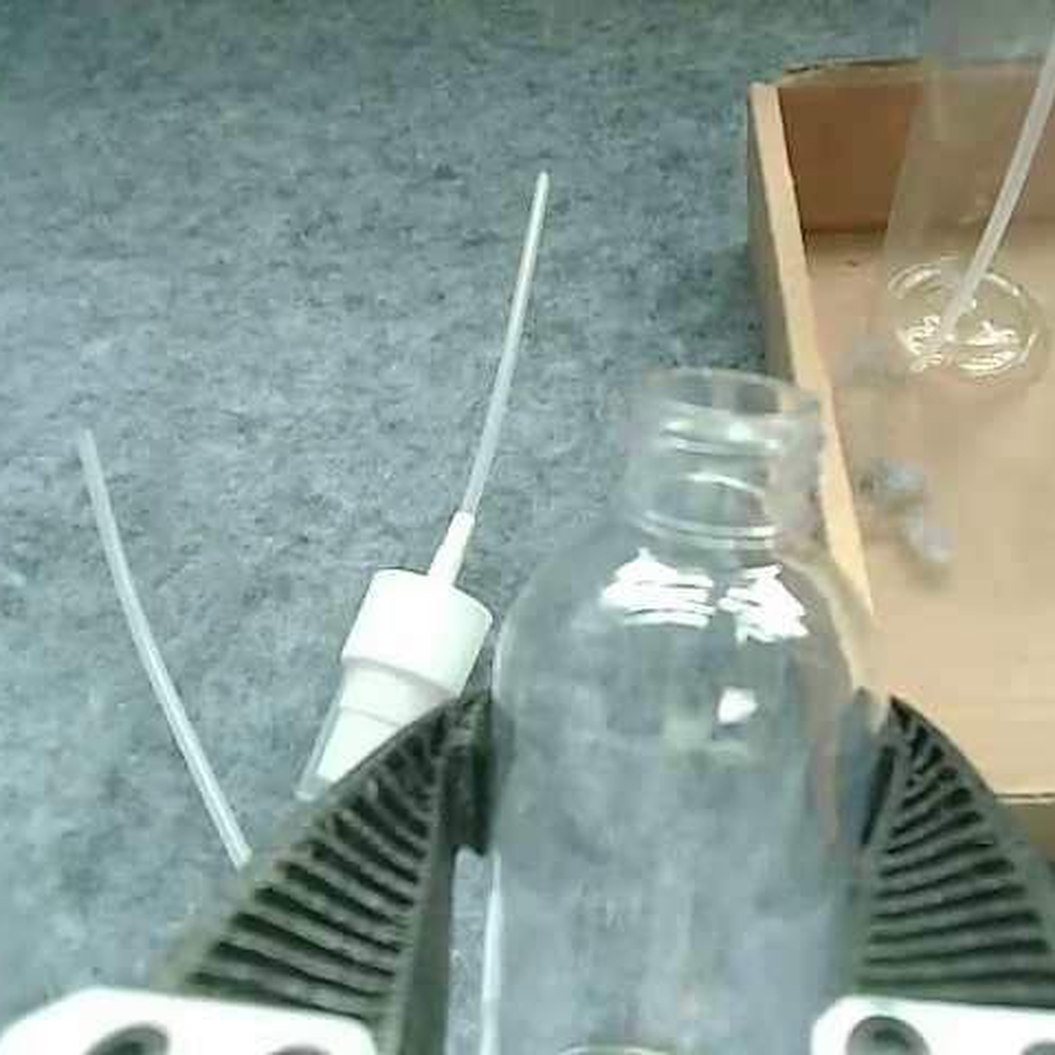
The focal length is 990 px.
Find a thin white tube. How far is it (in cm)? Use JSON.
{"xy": [146, 642], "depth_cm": 19.3}
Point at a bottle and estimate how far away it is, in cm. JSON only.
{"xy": [691, 708], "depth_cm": 10.1}
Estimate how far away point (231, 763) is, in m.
0.18
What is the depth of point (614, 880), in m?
0.10
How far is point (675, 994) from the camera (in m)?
0.10
